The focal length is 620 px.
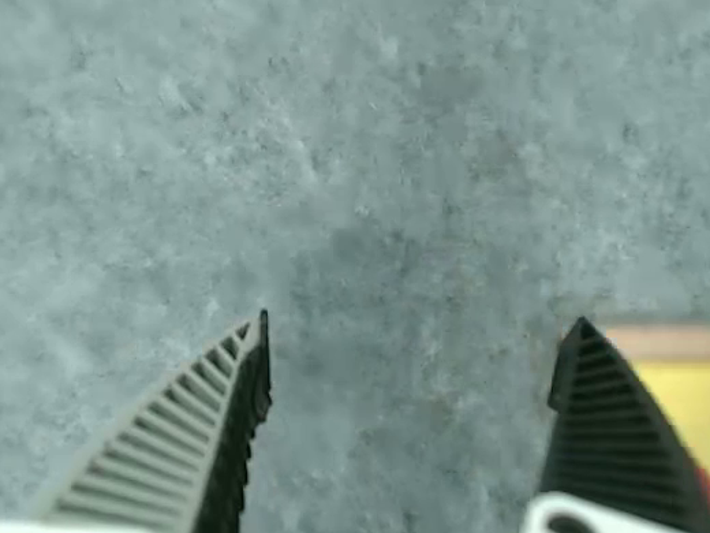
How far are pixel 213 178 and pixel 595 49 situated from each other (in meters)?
0.132

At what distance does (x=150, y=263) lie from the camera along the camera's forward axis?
16.5cm

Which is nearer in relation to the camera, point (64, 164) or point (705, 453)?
point (64, 164)

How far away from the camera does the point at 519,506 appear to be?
18.8 cm

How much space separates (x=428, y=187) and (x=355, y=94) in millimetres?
35

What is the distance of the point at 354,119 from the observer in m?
0.183

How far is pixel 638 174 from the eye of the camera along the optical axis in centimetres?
20.6

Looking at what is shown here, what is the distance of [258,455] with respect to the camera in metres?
0.169

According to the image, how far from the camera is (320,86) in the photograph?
0.593ft

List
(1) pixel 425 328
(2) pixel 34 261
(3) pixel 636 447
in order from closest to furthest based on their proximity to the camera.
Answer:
(3) pixel 636 447
(2) pixel 34 261
(1) pixel 425 328

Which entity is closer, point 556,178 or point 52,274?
point 52,274

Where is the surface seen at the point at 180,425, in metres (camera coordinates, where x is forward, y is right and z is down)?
(0.097, -0.027, 0.025)

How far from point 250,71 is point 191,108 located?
20 millimetres

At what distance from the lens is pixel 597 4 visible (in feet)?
0.677

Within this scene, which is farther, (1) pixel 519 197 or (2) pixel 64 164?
(1) pixel 519 197

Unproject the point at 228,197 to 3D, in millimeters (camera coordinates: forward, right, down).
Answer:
(172, -36, -19)

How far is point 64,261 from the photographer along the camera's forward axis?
0.522ft

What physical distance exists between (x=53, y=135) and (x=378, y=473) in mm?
129

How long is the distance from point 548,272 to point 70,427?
144 mm

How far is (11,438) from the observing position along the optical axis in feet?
0.507

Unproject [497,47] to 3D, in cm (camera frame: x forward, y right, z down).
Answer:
(19.6, 4.5, -6.9)

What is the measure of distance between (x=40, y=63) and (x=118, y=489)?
0.416 ft

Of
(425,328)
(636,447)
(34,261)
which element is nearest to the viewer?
(636,447)
